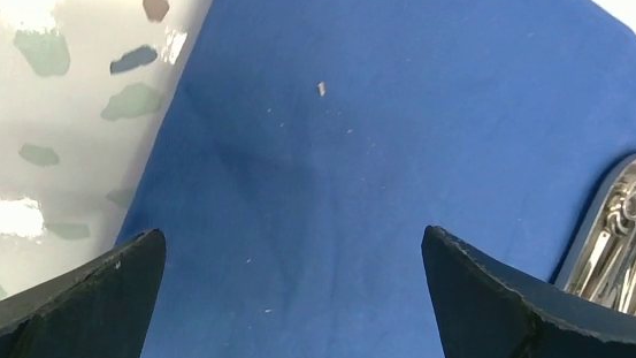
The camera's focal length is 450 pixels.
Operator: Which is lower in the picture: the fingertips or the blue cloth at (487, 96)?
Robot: the fingertips
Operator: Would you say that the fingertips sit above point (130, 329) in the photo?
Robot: yes
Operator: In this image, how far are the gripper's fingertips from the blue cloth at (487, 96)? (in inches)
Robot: 5.0 in
